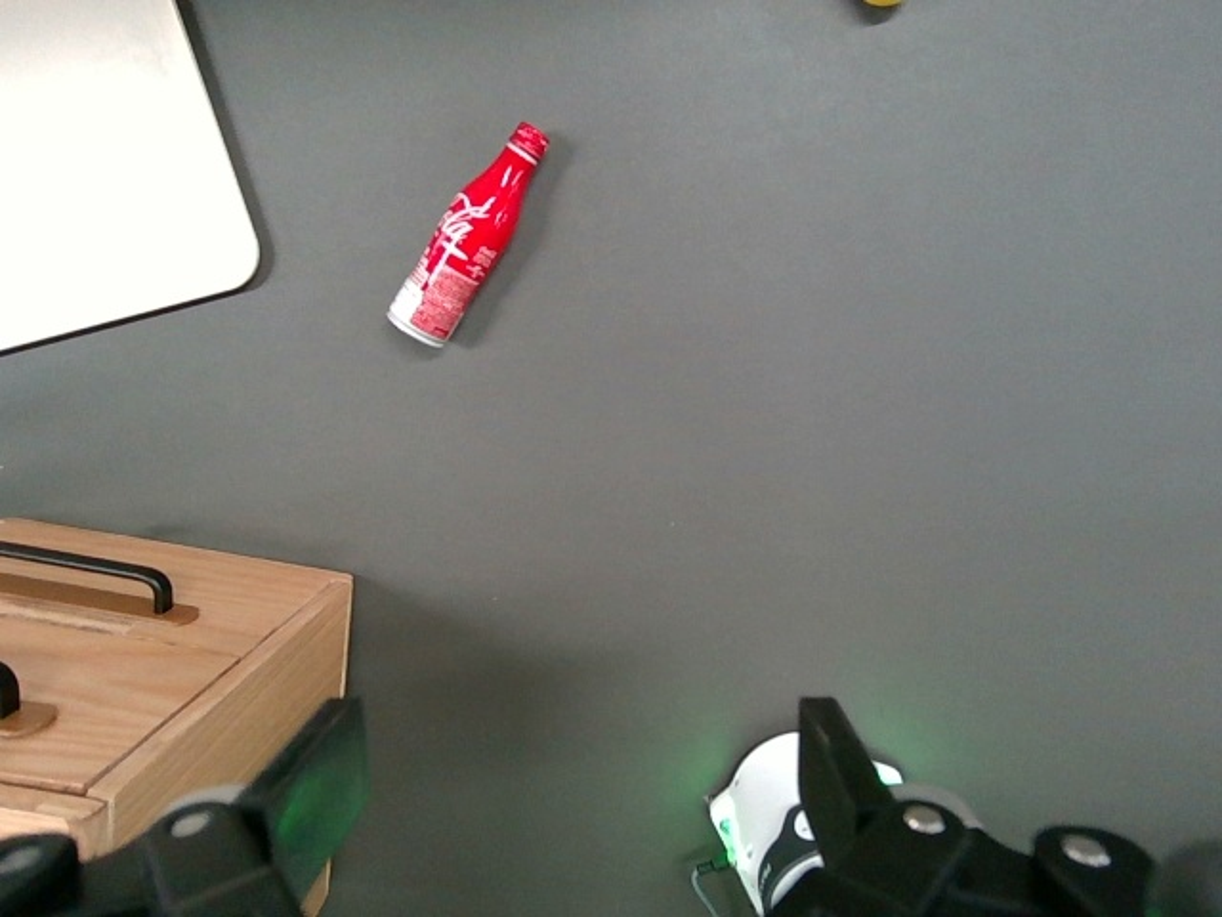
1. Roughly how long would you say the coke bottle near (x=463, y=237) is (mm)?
At its longest, the coke bottle near (x=463, y=237) measures roughly 188 mm.
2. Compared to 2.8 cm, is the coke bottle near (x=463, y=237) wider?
yep
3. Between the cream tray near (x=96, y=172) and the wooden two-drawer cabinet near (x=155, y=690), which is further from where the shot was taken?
In terms of distance to the camera, between the wooden two-drawer cabinet near (x=155, y=690) and the cream tray near (x=96, y=172) the larger belongs to the cream tray.
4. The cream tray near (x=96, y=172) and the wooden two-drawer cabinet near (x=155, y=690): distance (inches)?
Between the cream tray near (x=96, y=172) and the wooden two-drawer cabinet near (x=155, y=690), the distance is 17.4 in.
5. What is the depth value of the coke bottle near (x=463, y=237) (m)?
From the viewpoint of this photo, the coke bottle near (x=463, y=237) is 0.565 m away.
